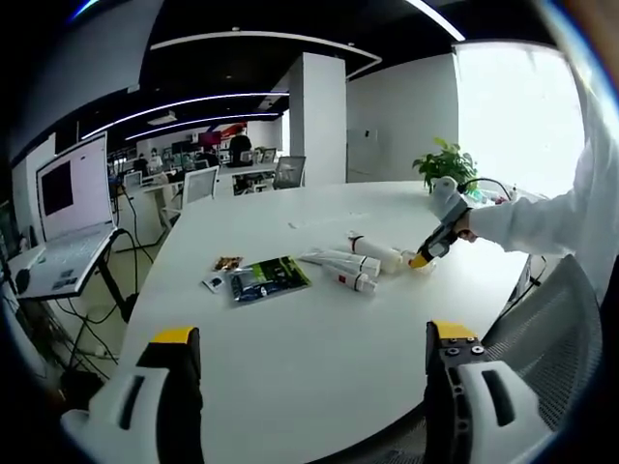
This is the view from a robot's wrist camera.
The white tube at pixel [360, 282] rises 2.7 centimeters from the table.
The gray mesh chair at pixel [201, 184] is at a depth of 163.7 centimeters.
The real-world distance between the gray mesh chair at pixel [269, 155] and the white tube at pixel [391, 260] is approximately 382.5 centimeters.
